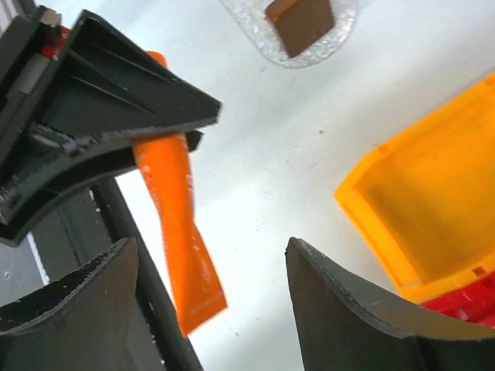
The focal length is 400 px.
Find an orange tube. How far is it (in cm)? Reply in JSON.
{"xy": [162, 158], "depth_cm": 20.0}
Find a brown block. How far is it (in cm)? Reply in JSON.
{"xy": [301, 16], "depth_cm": 38.2}
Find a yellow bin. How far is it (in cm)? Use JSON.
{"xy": [437, 199], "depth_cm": 36.3}
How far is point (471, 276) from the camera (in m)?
0.281
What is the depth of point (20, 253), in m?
0.575
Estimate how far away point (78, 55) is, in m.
0.177
